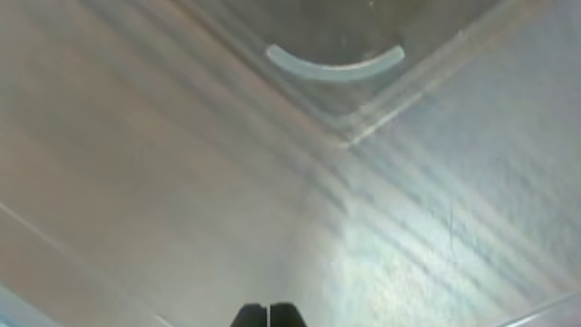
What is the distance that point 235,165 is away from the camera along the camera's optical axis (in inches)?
7.17

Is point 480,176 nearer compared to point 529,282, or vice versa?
point 480,176

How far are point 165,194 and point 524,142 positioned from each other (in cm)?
12.3

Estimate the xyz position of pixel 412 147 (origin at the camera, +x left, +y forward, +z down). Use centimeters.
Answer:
(-3.8, 16.7, -0.5)

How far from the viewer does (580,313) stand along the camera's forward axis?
19.4 cm

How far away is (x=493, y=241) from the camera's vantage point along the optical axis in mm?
182

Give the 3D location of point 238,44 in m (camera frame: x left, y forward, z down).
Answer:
(0.016, 0.157, -0.036)

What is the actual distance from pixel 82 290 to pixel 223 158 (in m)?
0.11

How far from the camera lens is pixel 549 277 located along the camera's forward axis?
18.7 cm

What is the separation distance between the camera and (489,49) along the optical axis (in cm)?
14.5

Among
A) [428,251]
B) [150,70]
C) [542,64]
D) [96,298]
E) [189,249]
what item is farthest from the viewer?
[96,298]

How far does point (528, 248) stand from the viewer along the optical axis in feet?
0.60

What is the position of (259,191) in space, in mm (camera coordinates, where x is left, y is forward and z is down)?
(11, 187, 10)

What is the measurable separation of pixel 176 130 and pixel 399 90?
0.07m

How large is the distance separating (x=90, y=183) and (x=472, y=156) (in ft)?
0.45

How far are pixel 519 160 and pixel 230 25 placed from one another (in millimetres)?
96

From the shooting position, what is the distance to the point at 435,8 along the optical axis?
141 millimetres

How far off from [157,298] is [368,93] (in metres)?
0.14

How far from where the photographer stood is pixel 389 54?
15.1 centimetres

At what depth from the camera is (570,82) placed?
14.7 cm

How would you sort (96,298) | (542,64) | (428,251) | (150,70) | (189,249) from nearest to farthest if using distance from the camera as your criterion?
(542,64) → (150,70) → (428,251) → (189,249) → (96,298)

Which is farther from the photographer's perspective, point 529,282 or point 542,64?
point 529,282
